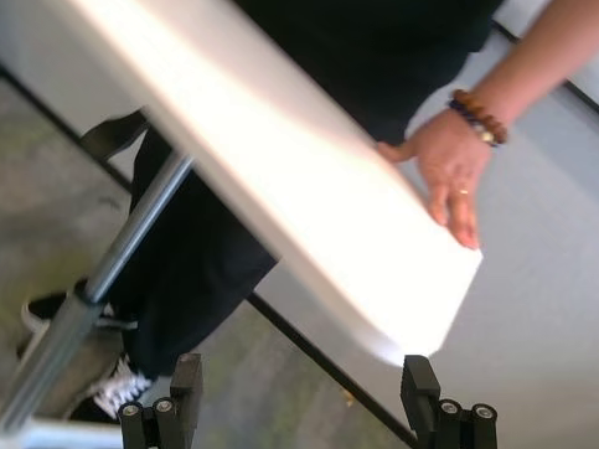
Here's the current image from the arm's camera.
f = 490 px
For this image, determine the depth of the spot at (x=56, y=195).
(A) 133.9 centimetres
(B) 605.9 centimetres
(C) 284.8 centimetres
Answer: A
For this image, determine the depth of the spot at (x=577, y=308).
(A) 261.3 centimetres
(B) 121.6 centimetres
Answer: B
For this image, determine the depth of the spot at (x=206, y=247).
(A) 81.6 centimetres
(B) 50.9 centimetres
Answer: A
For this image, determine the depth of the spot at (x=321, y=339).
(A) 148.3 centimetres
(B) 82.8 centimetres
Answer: A
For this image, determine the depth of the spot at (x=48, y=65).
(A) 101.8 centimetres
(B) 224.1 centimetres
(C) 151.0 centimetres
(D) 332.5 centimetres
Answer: C
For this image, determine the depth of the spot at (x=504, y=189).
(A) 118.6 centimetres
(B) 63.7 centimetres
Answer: A
